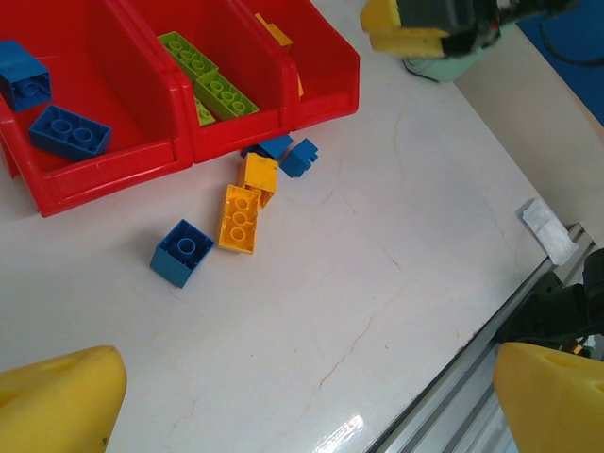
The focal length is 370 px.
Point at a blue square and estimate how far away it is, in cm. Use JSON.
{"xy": [61, 132], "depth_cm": 28.2}
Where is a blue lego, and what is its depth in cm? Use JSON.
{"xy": [24, 75], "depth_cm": 28.2}
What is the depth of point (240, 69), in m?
0.40
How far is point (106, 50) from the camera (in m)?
0.33
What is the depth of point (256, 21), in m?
0.38
